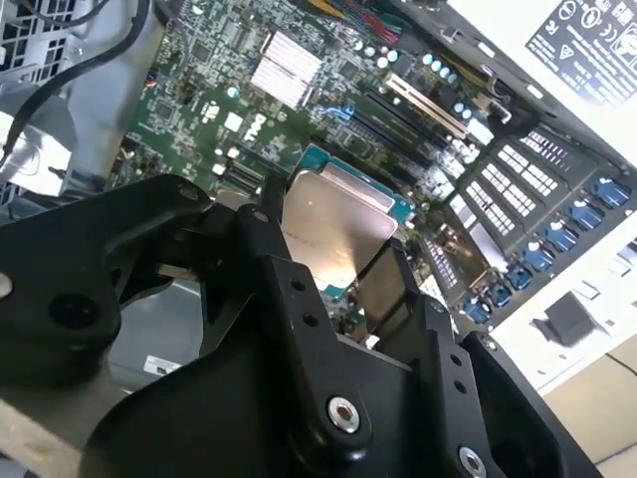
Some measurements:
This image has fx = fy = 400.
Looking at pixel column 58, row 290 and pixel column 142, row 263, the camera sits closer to pixel column 58, row 290.
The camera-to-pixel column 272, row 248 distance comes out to 101 mm.
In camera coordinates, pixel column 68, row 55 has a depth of 316 mm.
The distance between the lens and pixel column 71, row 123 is 279 mm.
